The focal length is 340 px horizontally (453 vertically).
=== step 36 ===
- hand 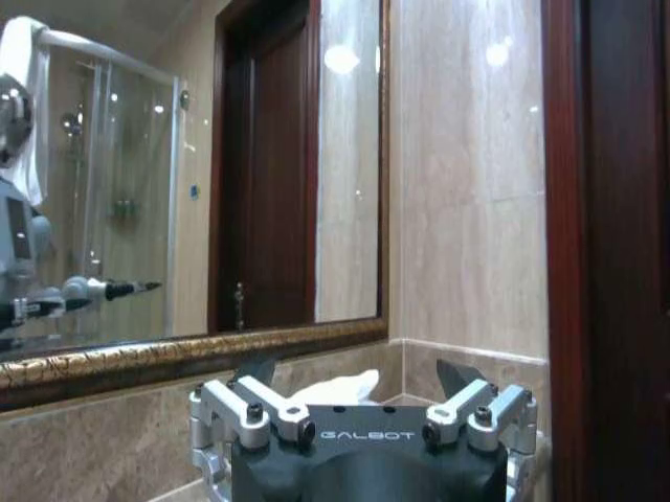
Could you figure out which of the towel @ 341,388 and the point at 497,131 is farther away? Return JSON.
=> {"estimate": "point at 497,131"}
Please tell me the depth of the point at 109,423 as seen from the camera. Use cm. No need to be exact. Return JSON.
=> {"estimate_cm": 43}
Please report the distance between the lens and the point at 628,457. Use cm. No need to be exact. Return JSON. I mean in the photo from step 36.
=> {"estimate_cm": 72}
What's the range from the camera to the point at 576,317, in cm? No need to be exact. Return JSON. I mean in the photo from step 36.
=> {"estimate_cm": 70}
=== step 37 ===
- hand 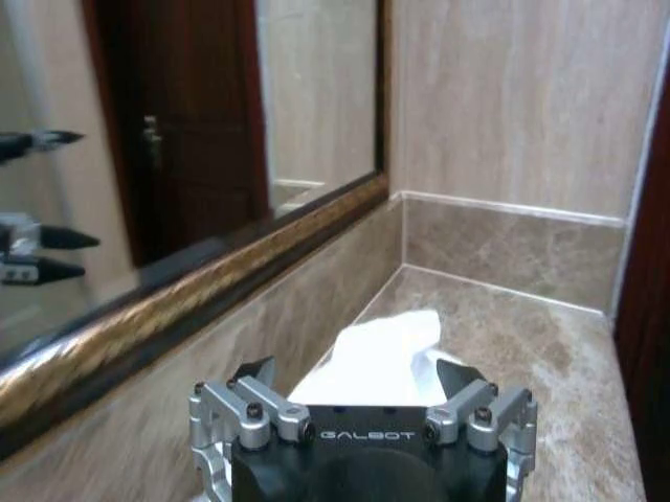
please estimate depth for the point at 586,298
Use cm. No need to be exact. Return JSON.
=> {"estimate_cm": 56}
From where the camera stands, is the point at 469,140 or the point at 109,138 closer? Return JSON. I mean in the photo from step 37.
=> {"estimate": "point at 469,140"}
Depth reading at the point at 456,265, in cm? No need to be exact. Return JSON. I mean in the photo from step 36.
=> {"estimate_cm": 89}
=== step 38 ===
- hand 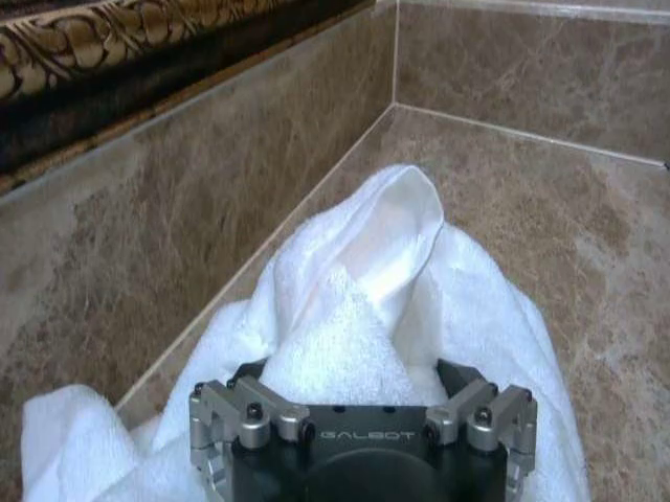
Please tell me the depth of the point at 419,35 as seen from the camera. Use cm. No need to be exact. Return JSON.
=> {"estimate_cm": 46}
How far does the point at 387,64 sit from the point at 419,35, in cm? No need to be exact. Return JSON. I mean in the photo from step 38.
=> {"estimate_cm": 5}
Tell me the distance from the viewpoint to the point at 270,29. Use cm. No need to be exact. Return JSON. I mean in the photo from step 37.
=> {"estimate_cm": 75}
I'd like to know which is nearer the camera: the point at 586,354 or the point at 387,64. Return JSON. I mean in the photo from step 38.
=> {"estimate": "point at 586,354"}
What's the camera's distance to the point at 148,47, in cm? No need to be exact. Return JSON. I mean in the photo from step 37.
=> {"estimate_cm": 108}
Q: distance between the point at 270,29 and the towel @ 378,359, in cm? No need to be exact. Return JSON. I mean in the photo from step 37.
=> {"estimate_cm": 65}
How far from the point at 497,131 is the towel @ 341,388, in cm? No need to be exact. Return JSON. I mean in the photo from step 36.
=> {"estimate_cm": 62}
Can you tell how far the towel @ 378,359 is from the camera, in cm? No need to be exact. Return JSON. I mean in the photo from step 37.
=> {"estimate_cm": 31}
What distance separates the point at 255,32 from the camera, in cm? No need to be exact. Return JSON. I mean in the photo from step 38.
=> {"estimate_cm": 26}
